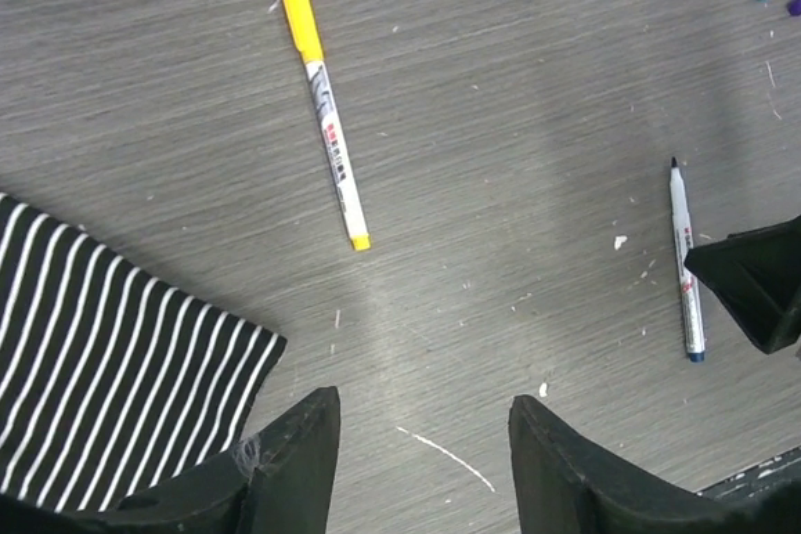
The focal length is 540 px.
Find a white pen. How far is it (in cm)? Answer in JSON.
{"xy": [695, 339], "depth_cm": 36.4}
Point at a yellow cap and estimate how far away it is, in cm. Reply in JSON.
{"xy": [307, 28], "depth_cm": 27.5}
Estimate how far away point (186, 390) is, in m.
0.287
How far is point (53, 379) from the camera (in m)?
0.273
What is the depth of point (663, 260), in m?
0.355
